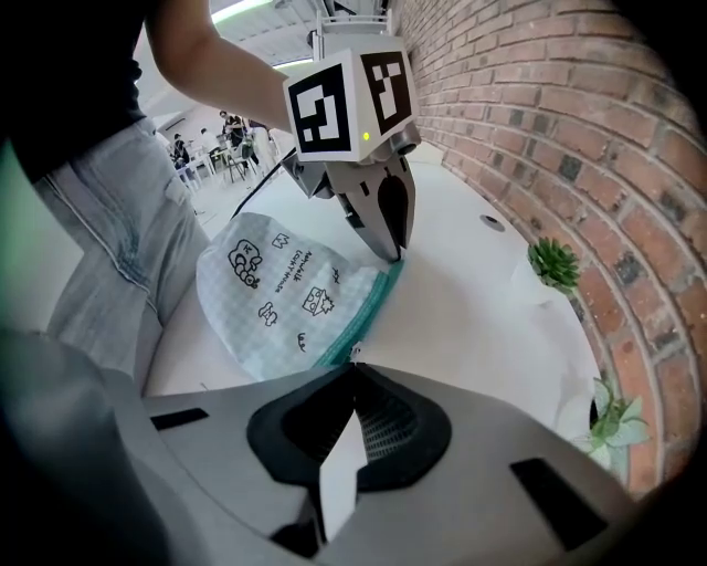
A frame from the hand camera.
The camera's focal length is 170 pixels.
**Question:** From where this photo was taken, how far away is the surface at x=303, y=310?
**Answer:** 5.3 in

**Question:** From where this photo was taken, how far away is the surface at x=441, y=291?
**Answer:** 7.0 in

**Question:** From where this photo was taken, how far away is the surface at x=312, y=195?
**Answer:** 5.6 in

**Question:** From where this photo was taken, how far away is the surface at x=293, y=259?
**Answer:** 5.9 in

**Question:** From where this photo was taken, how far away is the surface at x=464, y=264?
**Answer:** 8.1 in

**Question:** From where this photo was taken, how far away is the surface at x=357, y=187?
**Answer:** 5.0 in

